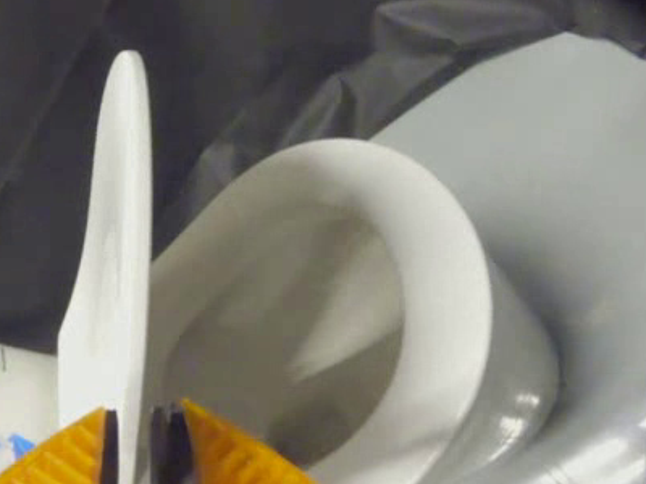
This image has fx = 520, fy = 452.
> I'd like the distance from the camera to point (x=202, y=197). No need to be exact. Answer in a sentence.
The z-distance from the camera to point (x=202, y=197) is 114 cm.
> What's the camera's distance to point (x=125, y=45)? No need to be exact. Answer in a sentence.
Point (x=125, y=45) sits 81 cm from the camera.
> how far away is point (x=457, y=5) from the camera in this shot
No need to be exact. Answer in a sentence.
The camera sees point (x=457, y=5) at a depth of 85 cm.
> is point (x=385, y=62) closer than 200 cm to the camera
Yes
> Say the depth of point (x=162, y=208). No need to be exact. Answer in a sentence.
Point (x=162, y=208) is at a depth of 111 cm.
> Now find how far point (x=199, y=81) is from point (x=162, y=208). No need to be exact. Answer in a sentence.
A string stretched from point (x=162, y=208) to point (x=199, y=81) would measure 35 cm.
